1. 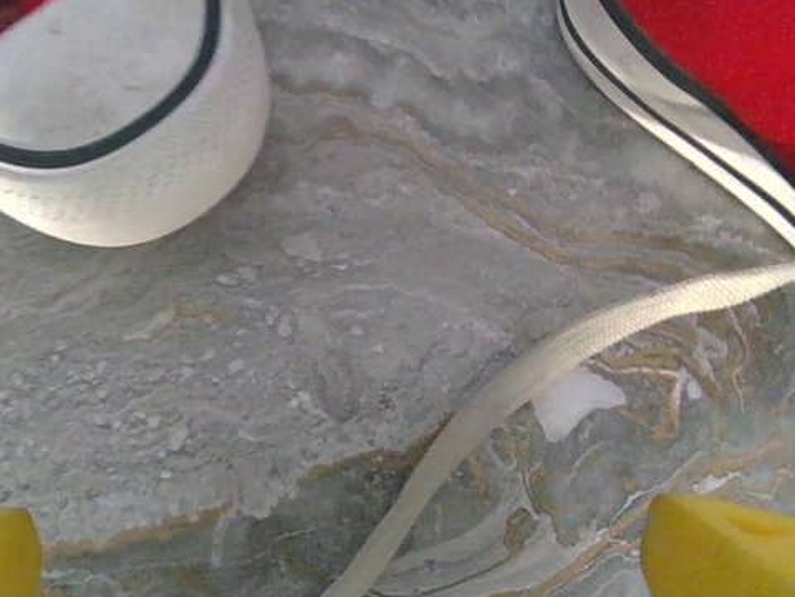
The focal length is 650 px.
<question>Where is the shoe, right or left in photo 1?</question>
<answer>left</answer>
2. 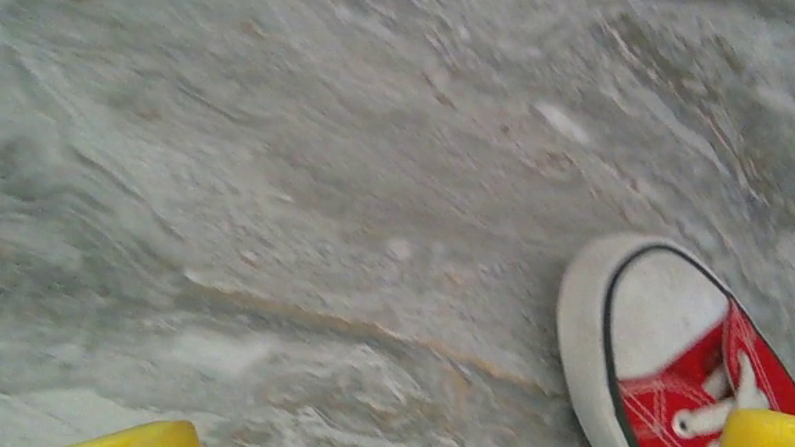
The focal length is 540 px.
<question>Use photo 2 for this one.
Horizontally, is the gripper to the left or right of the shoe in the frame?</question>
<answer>left</answer>
